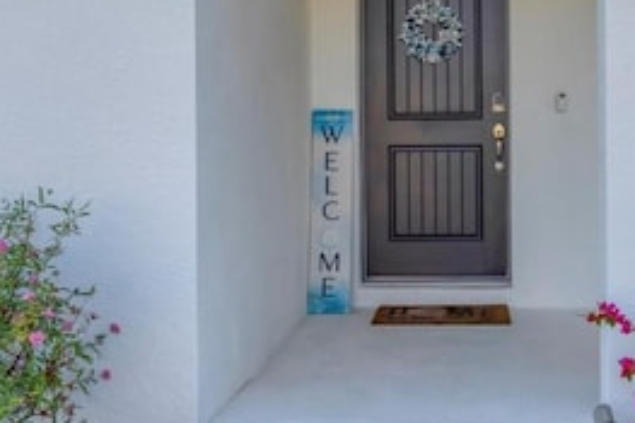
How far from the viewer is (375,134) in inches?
208

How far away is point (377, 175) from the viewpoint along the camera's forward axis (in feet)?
17.4

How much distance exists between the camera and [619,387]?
318 cm

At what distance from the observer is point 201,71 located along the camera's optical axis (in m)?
3.40

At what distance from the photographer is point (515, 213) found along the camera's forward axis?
505cm

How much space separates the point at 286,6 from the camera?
459 cm

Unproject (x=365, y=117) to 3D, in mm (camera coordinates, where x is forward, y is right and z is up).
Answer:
(5262, 308, 580)

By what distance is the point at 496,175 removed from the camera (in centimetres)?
514

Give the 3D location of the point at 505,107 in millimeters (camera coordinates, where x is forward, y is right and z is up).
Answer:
(5057, 1137, 625)

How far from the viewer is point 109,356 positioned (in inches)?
139

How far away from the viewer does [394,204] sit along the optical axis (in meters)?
5.31

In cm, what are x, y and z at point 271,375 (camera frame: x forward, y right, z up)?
(410, -18, -74)
